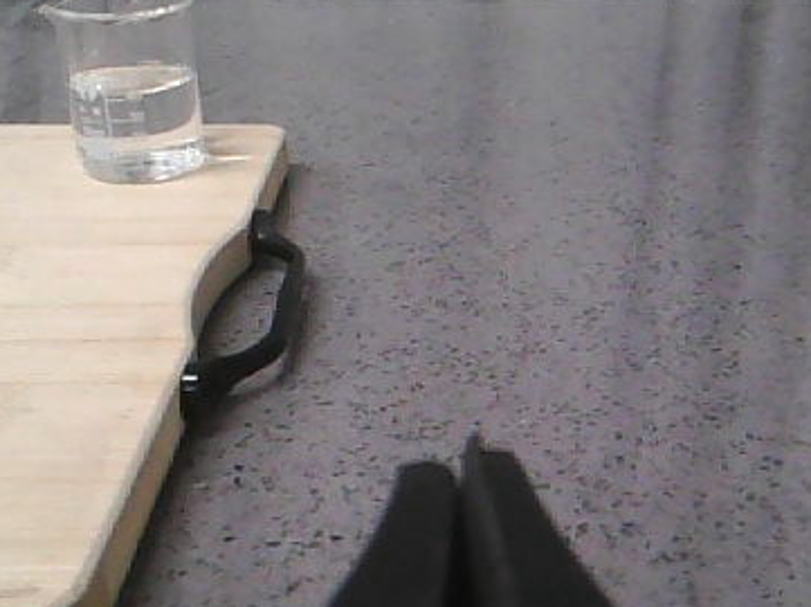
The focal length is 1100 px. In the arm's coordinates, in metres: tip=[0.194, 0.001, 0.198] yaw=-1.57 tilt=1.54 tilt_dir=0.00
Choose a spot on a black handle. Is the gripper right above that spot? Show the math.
Black handle: at (252, 318)
Spot straight below the gripper: below the image
Gap right in the image ≈ -0.067 m
Gap up in the image ≈ 0.208 m
Image right, in the arm's axes = (cos(yaw), sin(yaw)) = (cos(-1.57), sin(-1.57)) = (0.001, -1.000)
Image up, in the arm's axes = (-sin(yaw), cos(yaw)) = (1.000, 0.001)
Move = gap right · image right + gap up · image up = -0.067 · (0.001, -1.000) + 0.208 · (1.000, 0.001) = (0.208, 0.067) m
Target = tip + move = (0.194, 0.001) + (0.208, 0.067) = (0.402, 0.068) m
Distance to move = √(0.208² + 0.067²) = 0.219 m
Lined up (within 0.02 m)? 0.219 ≥ 0.02, so no
